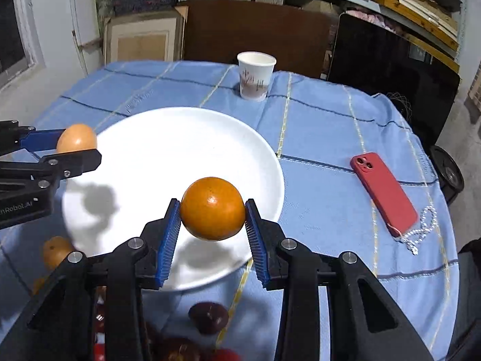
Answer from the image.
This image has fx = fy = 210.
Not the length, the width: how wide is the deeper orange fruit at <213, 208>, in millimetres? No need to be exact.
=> Around 35 millimetres
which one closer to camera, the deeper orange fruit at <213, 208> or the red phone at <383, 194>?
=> The deeper orange fruit
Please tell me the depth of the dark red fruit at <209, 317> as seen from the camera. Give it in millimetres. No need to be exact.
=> Around 129 millimetres
